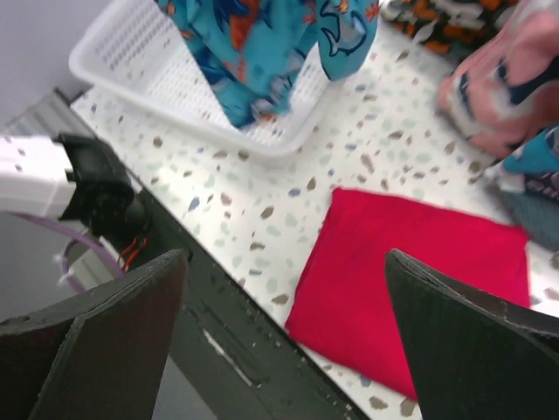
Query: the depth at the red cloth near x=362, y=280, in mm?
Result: 381 mm
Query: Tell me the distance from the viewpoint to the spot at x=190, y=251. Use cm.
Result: 44.4 cm
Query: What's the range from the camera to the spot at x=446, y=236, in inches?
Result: 15.5 in
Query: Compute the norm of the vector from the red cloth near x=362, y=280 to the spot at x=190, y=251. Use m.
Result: 0.219 m
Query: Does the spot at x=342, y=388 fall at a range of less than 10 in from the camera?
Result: No
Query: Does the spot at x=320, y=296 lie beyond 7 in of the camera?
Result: Yes
